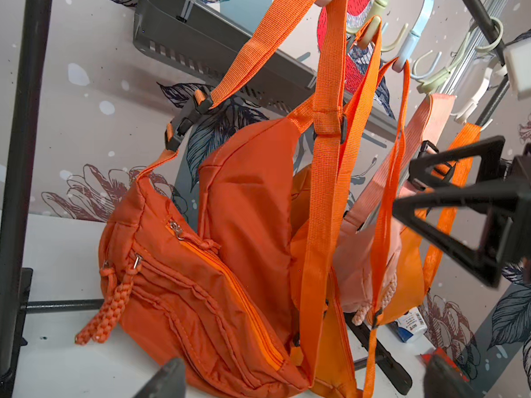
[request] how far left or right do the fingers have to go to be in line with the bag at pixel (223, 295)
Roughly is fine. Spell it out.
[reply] Left by nine centimetres.
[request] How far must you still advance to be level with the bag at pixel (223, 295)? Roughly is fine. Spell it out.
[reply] Nineteen centimetres.
